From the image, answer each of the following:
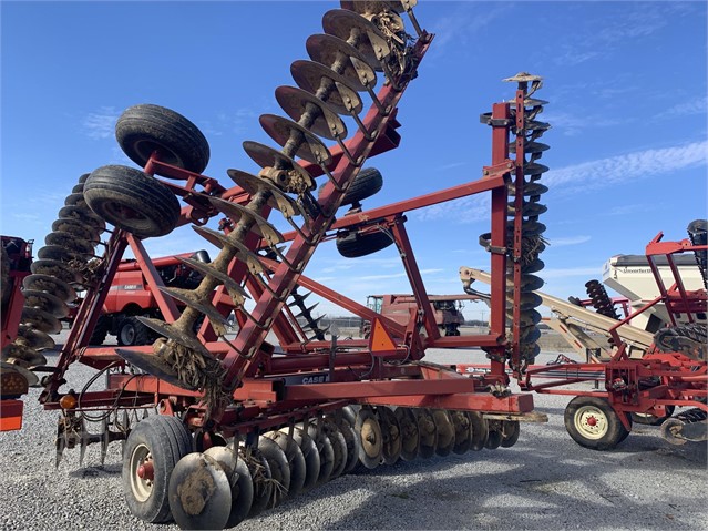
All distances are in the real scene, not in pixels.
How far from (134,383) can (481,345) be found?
2898 millimetres

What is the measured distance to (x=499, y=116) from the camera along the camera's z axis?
16.7ft

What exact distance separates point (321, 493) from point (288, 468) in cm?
105

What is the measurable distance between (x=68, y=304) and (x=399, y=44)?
3635mm

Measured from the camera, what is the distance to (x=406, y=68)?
3854 mm

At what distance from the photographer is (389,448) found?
4602mm

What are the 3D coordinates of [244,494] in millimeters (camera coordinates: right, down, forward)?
(-629, 1314, 3211)

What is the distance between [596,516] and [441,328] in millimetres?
18803

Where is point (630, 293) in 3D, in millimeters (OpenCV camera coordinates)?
(6438, 644, 13023)

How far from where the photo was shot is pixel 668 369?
6.70 metres

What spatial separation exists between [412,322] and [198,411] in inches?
82.2

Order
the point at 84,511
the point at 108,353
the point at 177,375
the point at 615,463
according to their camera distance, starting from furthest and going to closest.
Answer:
the point at 615,463, the point at 108,353, the point at 84,511, the point at 177,375

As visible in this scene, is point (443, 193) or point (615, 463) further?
point (615, 463)

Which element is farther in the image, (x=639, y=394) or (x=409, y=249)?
(x=639, y=394)

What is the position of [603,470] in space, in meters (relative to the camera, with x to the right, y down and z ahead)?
(2.50, 2.05, 5.62)

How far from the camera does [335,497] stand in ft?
14.6

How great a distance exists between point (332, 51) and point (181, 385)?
7.51 feet

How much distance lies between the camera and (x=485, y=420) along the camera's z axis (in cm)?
527

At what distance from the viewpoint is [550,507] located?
4.37 m

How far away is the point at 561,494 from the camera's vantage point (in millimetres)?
4711

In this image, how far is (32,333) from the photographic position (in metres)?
4.83

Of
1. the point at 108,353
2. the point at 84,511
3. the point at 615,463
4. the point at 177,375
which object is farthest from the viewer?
the point at 615,463

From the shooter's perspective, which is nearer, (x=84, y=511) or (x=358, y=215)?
(x=84, y=511)
